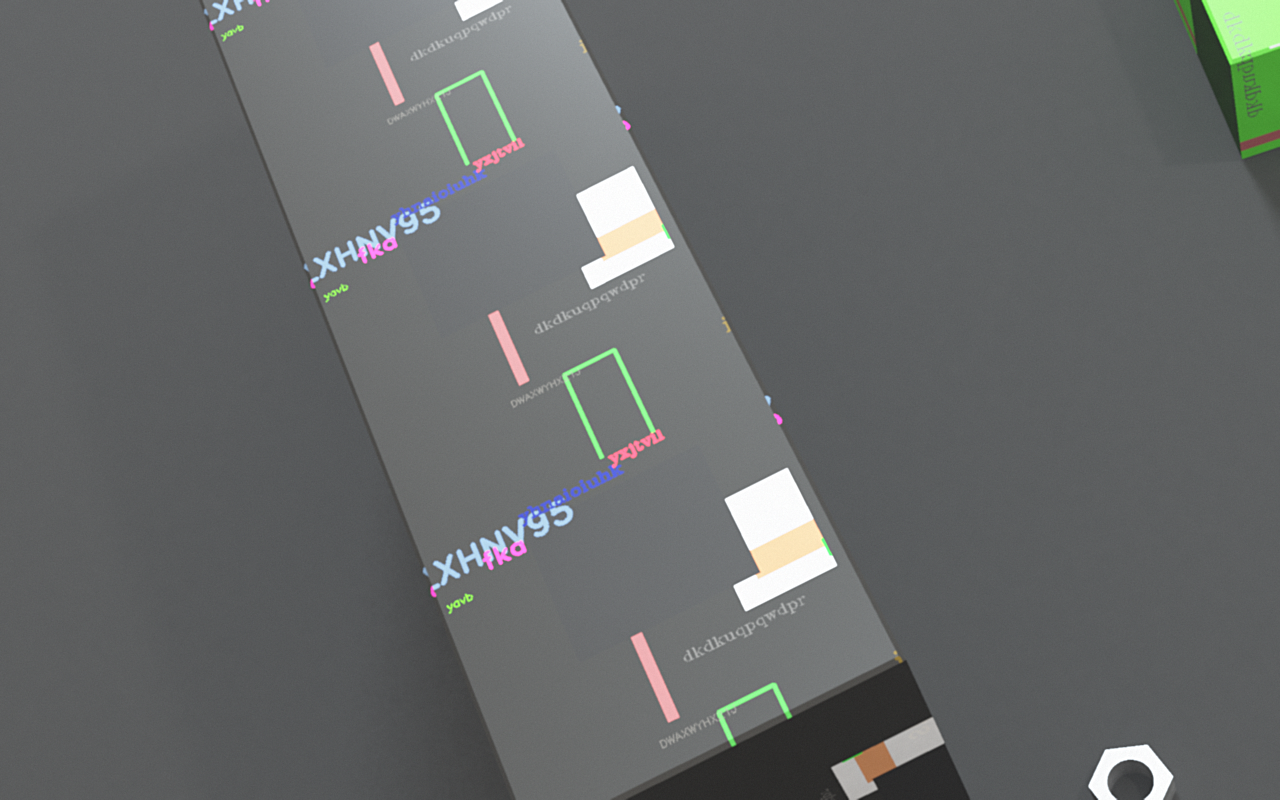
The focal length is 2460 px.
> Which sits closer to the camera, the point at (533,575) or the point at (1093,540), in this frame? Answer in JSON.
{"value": "point at (533,575)"}
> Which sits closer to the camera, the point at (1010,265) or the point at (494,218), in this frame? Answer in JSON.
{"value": "point at (494,218)"}
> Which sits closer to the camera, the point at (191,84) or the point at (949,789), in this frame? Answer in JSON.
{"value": "point at (949,789)"}
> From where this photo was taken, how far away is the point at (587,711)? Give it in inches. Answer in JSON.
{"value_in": 15.2}
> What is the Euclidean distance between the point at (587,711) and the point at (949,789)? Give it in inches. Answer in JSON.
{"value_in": 2.8}
